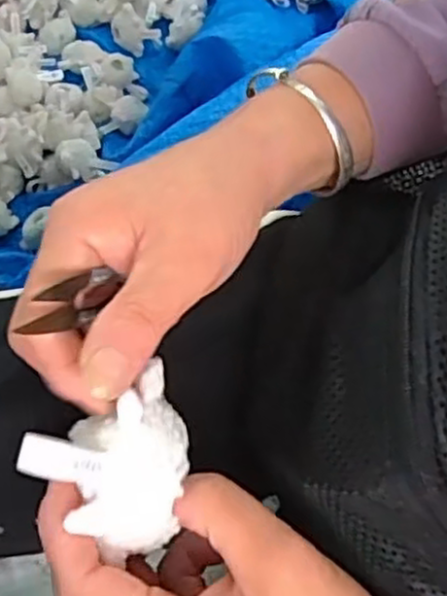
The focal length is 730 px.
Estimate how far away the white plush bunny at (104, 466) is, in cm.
26.2
